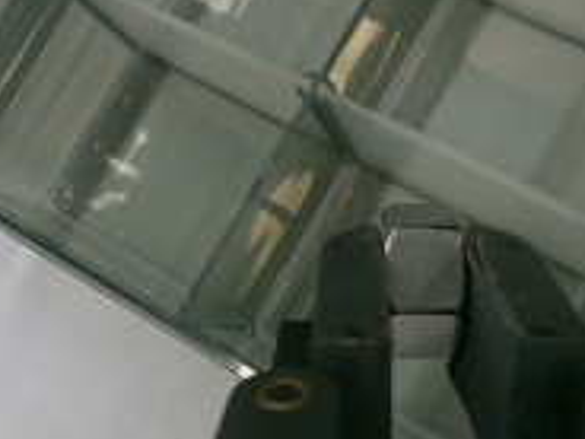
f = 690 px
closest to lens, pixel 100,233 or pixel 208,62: pixel 208,62
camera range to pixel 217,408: 6.4 in
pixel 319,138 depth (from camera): 5.4 in
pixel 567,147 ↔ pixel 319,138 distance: 2.3 in
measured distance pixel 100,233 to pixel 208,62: 2.1 in
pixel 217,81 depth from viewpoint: 6.4 in
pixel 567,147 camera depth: 6.0 in
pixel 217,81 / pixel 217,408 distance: 3.0 in
